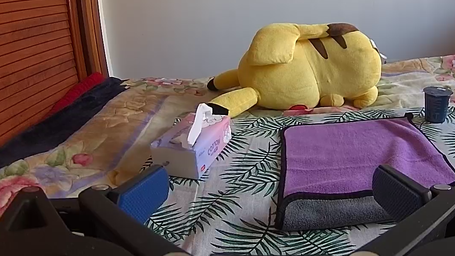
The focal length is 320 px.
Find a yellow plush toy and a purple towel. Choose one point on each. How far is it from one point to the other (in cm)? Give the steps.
Yellow plush toy: at (292, 65), depth: about 76.7 cm
Purple towel: at (330, 163), depth: about 48.7 cm
Offset in the image plane: about 18.4 cm
Depth offset = 76.7 - 48.7 = 28.0 cm
Straight-line distance = sqrt(offset in the image plane^2 + depth offset^2) = sqrt(18.4^2 + 28.0^2) = 33.5 cm
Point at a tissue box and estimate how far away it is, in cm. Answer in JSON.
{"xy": [181, 161], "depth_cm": 46.4}
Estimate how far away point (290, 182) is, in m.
0.44
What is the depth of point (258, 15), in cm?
172.6
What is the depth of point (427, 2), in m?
1.66
